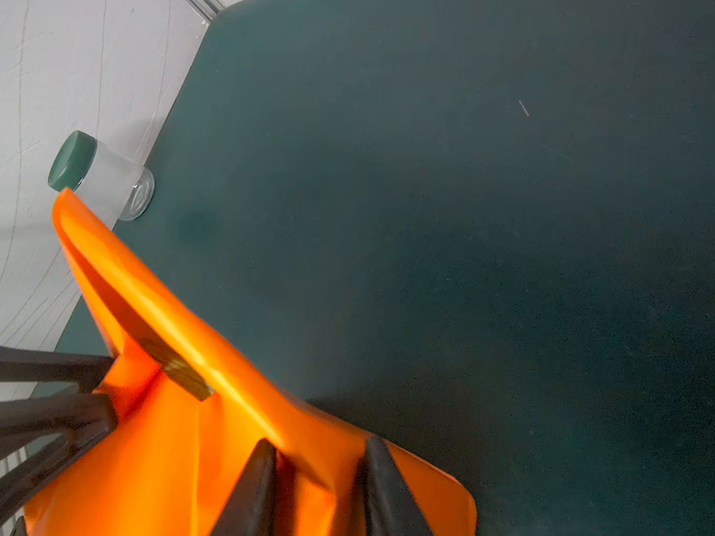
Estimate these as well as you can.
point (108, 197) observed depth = 46 centimetres
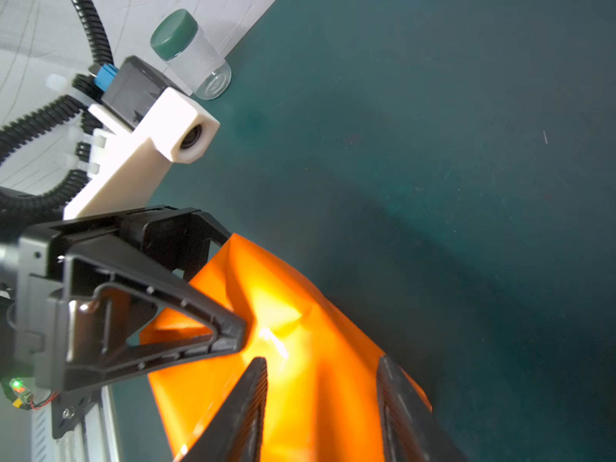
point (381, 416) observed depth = 8 centimetres
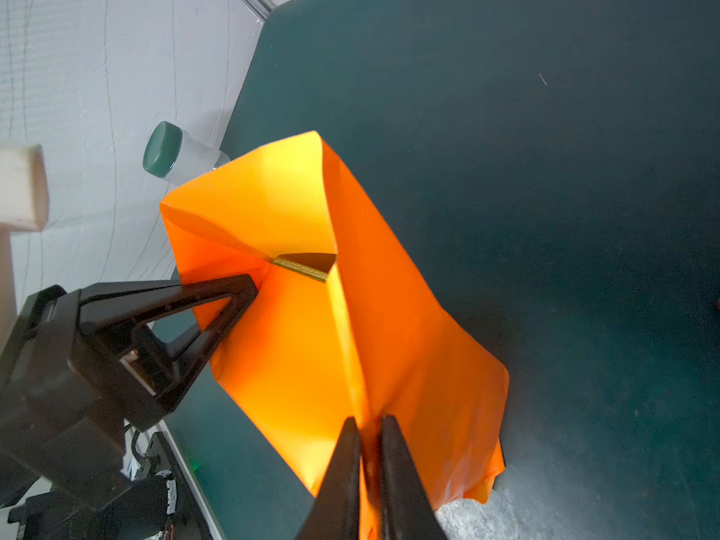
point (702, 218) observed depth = 17 centimetres
